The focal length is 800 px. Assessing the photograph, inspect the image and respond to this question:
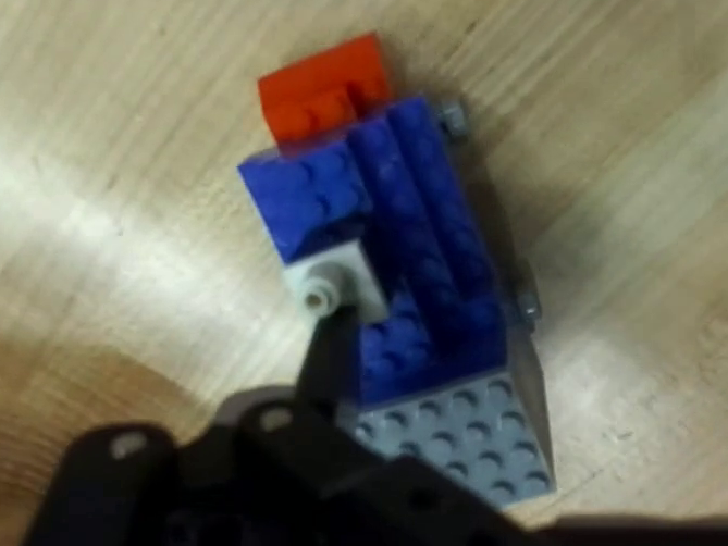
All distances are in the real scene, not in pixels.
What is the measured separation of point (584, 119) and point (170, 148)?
0.11 meters

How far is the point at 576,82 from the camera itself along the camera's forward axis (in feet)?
0.65

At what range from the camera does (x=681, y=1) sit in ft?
0.61

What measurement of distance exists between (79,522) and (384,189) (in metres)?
0.10

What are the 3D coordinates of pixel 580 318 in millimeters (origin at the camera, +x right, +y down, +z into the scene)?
(62, 13, 224)

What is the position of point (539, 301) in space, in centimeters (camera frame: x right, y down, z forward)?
(4.9, 0.8, 22.2)

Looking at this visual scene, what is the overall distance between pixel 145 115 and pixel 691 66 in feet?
0.47

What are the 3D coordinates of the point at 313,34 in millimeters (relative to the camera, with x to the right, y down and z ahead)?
(-13, -61, 205)

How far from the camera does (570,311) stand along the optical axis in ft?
0.73

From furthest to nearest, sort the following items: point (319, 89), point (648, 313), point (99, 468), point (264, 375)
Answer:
point (264, 375) → point (648, 313) → point (319, 89) → point (99, 468)

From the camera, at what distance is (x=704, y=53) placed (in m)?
0.19

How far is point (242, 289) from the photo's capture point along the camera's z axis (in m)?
0.24

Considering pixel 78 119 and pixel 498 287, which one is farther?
pixel 78 119

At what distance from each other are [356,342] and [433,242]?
0.05m

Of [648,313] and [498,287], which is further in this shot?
[648,313]

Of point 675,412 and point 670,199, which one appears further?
point 675,412

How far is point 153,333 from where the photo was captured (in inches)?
9.79

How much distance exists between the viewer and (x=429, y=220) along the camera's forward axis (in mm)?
183

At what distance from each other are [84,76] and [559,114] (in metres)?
0.13

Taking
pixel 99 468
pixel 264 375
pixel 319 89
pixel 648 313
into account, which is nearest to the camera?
pixel 99 468

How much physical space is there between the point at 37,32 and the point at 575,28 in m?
0.14

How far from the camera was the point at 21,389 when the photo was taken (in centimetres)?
26.4

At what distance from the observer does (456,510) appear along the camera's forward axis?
0.09 metres
